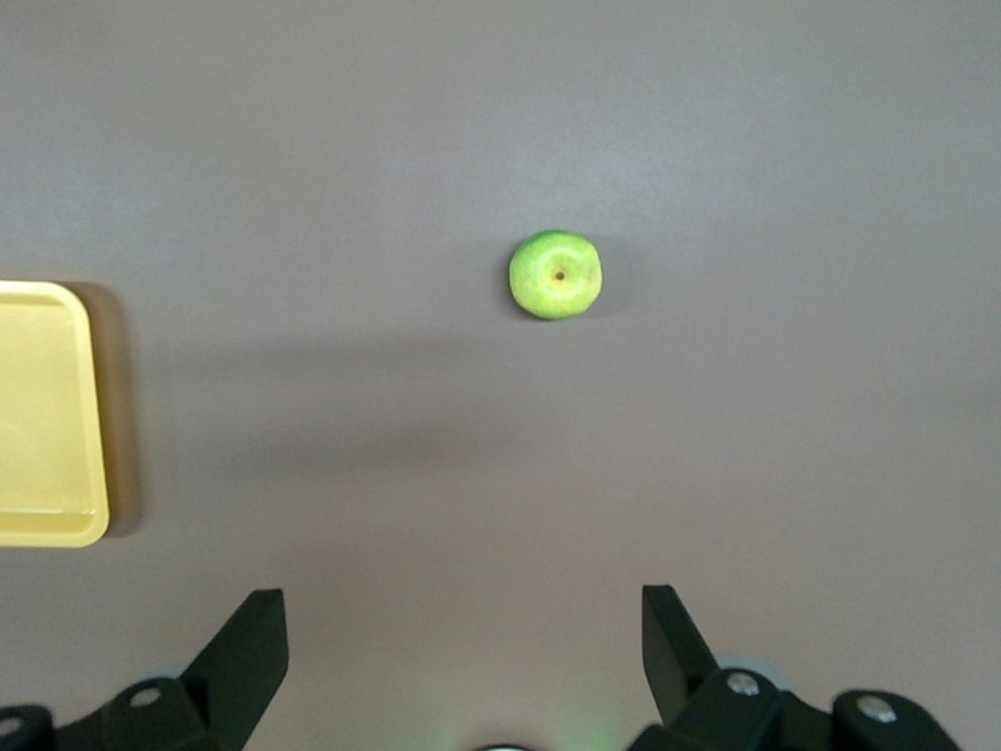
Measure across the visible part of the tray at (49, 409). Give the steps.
True span ≈ 26.4 cm
Edge pixels: (55, 283), (55, 546)
Span in pixels = 546 − 283 = 263 px
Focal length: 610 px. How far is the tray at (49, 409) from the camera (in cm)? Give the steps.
Depth = focal length × true span / span in pixels = 610 × 26.4 / 263 = 61.2 cm
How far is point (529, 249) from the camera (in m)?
0.518
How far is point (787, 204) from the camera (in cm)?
55.8
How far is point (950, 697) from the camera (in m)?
0.670
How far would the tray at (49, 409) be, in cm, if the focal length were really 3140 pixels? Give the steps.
Depth = focal length × true span / span in pixels = 3140 × 26.4 / 263 = 315.2 cm
